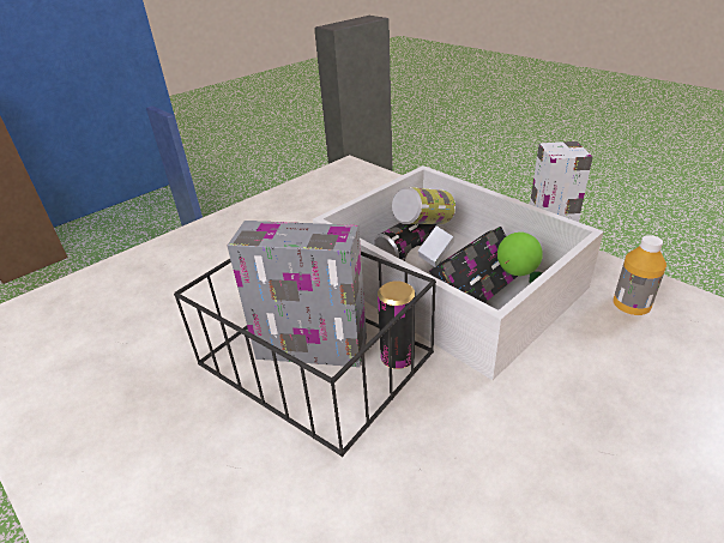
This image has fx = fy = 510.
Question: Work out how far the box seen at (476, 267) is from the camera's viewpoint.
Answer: 85.9 centimeters

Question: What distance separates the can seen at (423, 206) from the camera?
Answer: 89.2 centimeters

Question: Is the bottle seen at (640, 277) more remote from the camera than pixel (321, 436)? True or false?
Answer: true

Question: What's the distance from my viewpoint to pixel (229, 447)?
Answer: 68.7 centimeters

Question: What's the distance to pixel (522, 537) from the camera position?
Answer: 56.4 centimeters

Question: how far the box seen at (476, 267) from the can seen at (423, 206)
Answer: 14.1 centimeters

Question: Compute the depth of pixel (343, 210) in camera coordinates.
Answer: 95.1 centimeters

